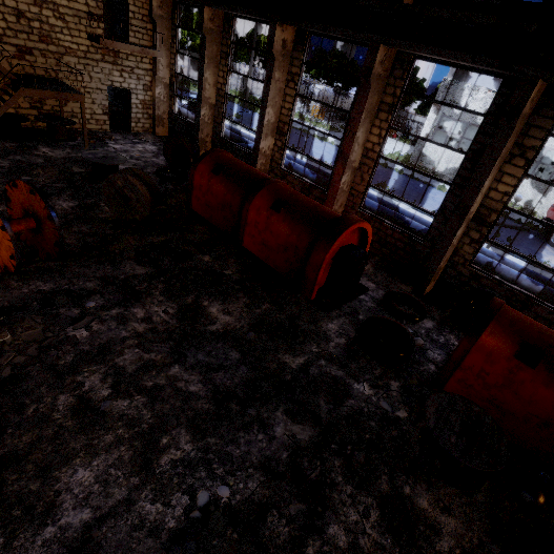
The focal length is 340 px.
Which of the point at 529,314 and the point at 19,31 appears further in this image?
the point at 19,31

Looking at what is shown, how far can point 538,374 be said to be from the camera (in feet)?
20.1

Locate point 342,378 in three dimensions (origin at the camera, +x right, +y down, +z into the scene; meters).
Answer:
(1.46, 2.25, 7.28)

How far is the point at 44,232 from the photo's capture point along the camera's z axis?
8208 mm

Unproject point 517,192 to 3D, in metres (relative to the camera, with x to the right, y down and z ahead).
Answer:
(20.98, -7.28, 28.24)

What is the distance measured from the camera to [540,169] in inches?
1596

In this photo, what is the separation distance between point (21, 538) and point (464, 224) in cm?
1161

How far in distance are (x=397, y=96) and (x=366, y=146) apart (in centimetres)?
184

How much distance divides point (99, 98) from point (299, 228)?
15.2m

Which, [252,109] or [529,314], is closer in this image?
[529,314]

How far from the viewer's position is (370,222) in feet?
42.1

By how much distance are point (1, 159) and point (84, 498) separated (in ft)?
44.2

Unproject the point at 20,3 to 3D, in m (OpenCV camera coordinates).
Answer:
(-10.35, -11.09, 14.66)

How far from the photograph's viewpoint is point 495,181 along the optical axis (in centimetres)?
962

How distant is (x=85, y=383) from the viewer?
19.9 ft

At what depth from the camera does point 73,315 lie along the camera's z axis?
7.32 metres

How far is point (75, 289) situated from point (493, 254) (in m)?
15.1

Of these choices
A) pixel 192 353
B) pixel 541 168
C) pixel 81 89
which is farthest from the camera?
pixel 541 168

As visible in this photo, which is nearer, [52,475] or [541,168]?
[52,475]

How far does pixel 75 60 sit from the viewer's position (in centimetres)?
1674

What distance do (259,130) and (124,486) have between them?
44.6 ft

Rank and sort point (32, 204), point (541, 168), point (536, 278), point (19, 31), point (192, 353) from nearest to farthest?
point (192, 353) → point (32, 204) → point (536, 278) → point (19, 31) → point (541, 168)

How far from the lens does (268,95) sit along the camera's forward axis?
45.4 feet
